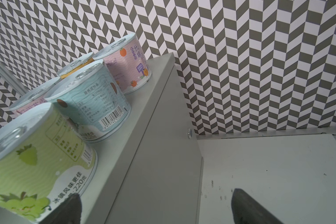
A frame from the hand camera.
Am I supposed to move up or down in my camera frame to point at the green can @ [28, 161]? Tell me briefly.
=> Up.
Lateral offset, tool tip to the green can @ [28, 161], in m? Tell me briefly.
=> Just about 0.073 m left.
